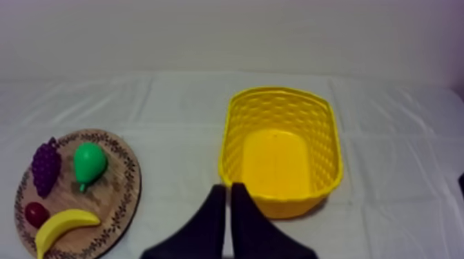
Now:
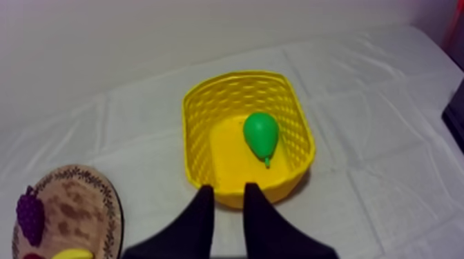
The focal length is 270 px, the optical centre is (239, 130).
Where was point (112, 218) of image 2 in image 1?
[129, 192]
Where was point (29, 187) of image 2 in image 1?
[52, 138]
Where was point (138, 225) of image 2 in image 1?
[153, 205]
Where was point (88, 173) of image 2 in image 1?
[115, 142]
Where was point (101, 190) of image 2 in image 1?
[125, 162]
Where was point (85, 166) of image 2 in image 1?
[114, 135]
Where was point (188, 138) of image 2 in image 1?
[227, 135]
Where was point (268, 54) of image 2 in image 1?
[314, 80]
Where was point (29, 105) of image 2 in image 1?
[72, 63]
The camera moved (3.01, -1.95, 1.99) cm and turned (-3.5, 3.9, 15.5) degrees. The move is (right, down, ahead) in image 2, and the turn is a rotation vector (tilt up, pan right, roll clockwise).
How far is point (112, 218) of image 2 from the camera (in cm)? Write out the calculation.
Match in image 1: (129, 192)
Lens distortion: too large to triangulate
Depth ≈ 41.5 cm
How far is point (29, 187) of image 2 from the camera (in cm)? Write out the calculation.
Match in image 1: (52, 138)
Lens distortion: too large to triangulate
Depth ≈ 43.8 cm
